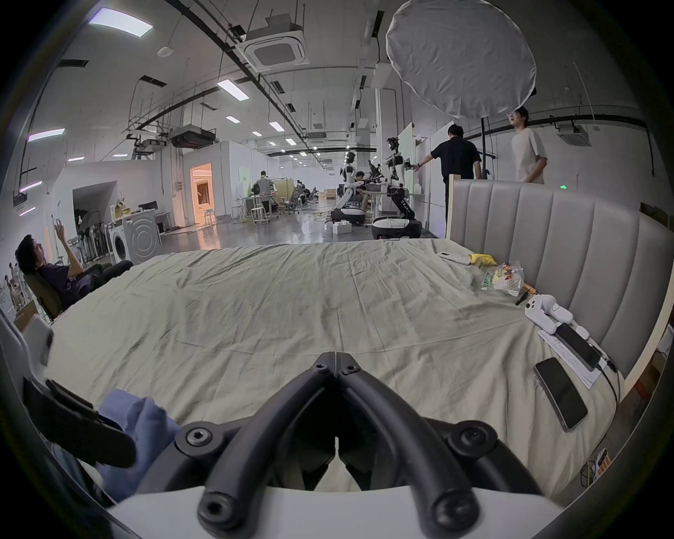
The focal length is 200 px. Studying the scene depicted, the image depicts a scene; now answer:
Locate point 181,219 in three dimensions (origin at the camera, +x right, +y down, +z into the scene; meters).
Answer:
(-5.659, -1.832, 5.634)

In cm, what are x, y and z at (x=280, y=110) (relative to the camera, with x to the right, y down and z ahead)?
(-180.6, -506.6, 486.0)

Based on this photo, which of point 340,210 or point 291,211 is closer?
point 340,210

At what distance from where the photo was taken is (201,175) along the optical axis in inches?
225.78

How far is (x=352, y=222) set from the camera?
3.912 meters

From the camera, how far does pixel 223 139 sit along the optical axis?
5604 mm

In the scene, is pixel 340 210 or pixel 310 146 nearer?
pixel 340 210

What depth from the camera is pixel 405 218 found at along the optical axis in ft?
8.740

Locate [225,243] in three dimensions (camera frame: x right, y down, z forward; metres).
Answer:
(-2.260, -0.537, 3.591)

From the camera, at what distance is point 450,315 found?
15.90 inches

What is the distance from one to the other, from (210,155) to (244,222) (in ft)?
10.382

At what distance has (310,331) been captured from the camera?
38.7 cm

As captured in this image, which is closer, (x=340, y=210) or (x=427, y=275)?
(x=427, y=275)

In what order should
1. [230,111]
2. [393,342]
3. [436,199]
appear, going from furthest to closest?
[230,111] > [436,199] > [393,342]

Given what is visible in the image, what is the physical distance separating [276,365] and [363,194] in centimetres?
425.6

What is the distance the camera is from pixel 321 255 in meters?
0.829

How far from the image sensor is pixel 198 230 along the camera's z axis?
5.011m

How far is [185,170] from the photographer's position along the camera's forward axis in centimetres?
537.8

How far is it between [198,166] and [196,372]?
8.085 meters

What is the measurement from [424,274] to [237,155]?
25.251 feet

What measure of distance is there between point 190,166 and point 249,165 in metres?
2.307

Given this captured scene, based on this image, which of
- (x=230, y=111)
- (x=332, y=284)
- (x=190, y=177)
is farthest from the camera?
(x=190, y=177)

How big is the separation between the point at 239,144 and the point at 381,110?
16.614 feet
